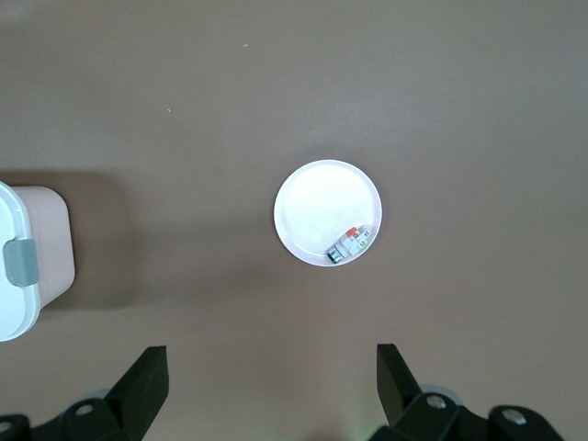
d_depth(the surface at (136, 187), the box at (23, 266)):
13.5 cm
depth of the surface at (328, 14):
57.0 cm
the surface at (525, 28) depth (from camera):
57.1 cm
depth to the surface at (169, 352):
67.1 cm
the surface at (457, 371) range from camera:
67.4 cm
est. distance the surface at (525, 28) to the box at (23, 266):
84.1 cm
